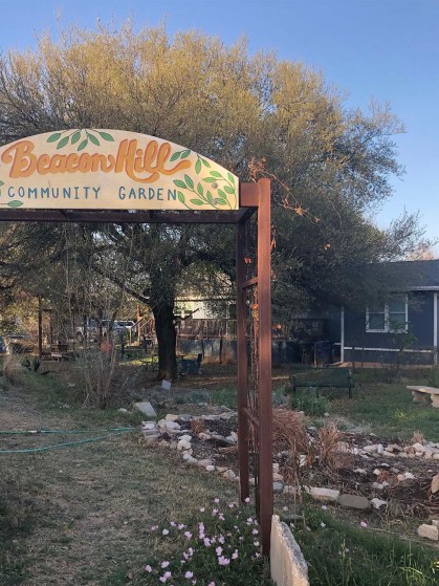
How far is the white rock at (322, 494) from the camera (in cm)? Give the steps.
Edge pixels: (309, 492), (339, 497)
Real span: about 26.1 cm
Apparent span = sqrt((339 - 309)^2 + (497 - 492)^2) = 30 px
Focal length: about 580 px
Distance = focal length * real span / apparent span = 580 * 26.1 / 30 = 504.6 cm
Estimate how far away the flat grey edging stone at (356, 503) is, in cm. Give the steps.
Edge pixels: (337, 499), (371, 505)
Real span: about 28.7 cm
Apparent span = sqrt((371 - 337)^2 + (505 - 499)^2) = 35 px
Distance = focal length * real span / apparent span = 580 * 28.7 / 35 = 475.6 cm
